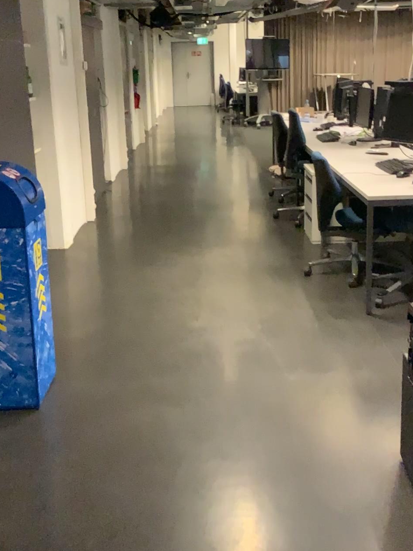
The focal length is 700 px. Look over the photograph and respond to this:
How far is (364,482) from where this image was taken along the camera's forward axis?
2619 mm

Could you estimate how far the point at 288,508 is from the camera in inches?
97.9

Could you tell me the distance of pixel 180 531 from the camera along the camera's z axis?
239 cm

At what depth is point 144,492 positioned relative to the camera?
261 centimetres

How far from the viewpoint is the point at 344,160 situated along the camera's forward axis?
4.72 meters

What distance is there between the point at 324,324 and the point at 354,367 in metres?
0.59

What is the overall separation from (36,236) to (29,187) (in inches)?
10.0

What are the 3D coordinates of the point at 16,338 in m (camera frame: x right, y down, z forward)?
(-0.85, 0.28, 3.17)

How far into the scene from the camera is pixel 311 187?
488 centimetres

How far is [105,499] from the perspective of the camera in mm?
2576

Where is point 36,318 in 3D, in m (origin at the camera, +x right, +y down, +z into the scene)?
(-0.77, 0.19, 3.21)

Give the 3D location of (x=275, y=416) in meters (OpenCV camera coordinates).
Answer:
(0.30, 0.61, 3.10)

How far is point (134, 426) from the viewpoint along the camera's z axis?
3060 mm

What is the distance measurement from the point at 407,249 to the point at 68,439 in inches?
101

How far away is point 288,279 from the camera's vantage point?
16.1ft
